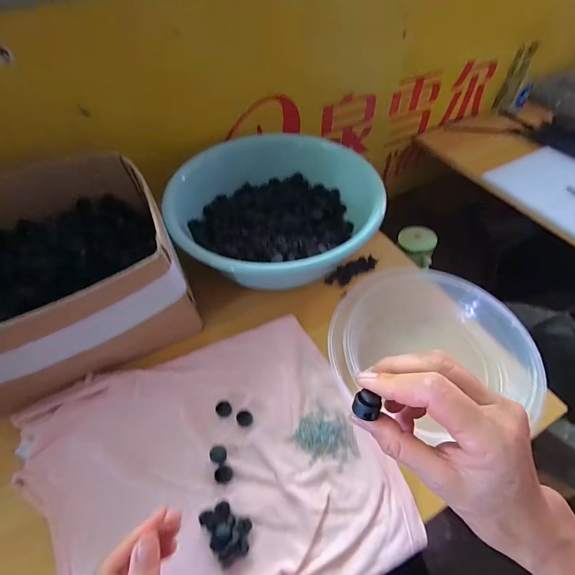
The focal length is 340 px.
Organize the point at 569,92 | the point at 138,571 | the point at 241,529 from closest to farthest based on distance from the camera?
1. the point at 138,571
2. the point at 241,529
3. the point at 569,92

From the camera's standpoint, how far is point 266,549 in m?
0.304

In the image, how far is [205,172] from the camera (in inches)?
20.04

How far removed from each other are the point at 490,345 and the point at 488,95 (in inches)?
30.24

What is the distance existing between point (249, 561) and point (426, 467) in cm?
20.3

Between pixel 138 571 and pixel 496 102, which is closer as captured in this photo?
pixel 138 571

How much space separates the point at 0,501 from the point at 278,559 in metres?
0.288

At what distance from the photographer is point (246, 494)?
331 mm

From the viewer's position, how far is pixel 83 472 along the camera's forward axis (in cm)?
34.4

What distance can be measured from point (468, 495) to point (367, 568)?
6.80 inches

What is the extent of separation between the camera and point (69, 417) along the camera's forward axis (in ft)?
1.232

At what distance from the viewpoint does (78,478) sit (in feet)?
1.118

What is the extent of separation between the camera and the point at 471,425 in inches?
7.12

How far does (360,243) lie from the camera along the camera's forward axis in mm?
416

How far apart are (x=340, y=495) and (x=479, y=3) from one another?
1.027m

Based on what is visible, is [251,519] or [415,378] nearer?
[415,378]

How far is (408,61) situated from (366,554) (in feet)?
3.463

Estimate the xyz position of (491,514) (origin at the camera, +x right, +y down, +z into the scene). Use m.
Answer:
(0.112, 0.125, 0.187)

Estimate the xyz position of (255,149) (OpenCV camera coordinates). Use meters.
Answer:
(-0.049, -0.213, 0.526)

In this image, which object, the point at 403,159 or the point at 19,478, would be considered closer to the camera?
the point at 19,478

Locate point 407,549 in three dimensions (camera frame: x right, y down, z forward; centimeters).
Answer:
(10.7, 23.4, 30.3)

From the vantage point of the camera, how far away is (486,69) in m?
0.789

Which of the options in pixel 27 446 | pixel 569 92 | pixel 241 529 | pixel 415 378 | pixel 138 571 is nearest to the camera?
pixel 415 378
